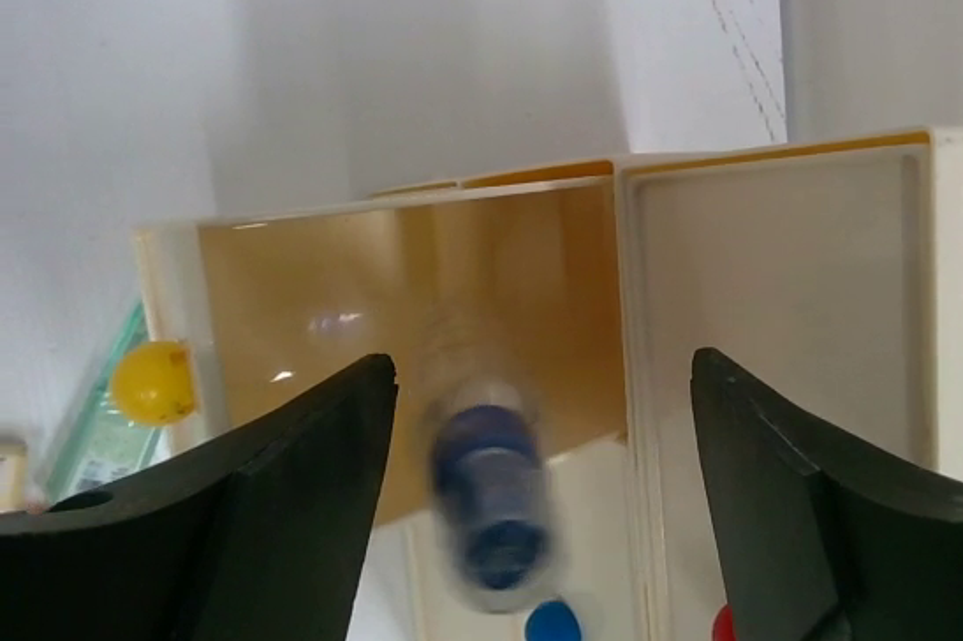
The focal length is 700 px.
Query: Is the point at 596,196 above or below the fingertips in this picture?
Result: Above.
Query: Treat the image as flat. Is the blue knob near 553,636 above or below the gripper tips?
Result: Below.
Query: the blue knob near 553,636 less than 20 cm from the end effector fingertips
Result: Yes.
